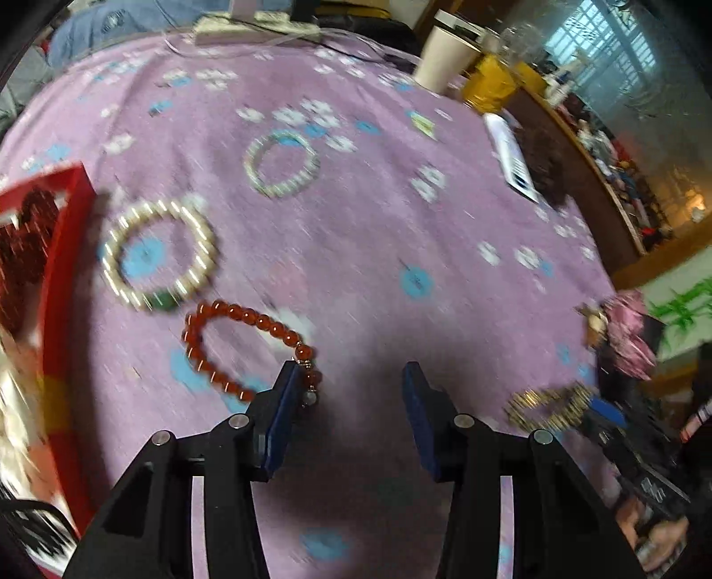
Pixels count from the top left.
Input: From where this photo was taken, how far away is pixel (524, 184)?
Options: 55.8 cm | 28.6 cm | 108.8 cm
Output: 28.6 cm
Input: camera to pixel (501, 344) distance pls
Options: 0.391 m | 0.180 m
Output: 0.180 m
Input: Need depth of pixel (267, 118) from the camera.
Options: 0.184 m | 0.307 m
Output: 0.184 m
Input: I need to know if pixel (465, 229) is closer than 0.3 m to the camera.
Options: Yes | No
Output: Yes
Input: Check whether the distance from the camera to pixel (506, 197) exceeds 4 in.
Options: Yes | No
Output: Yes
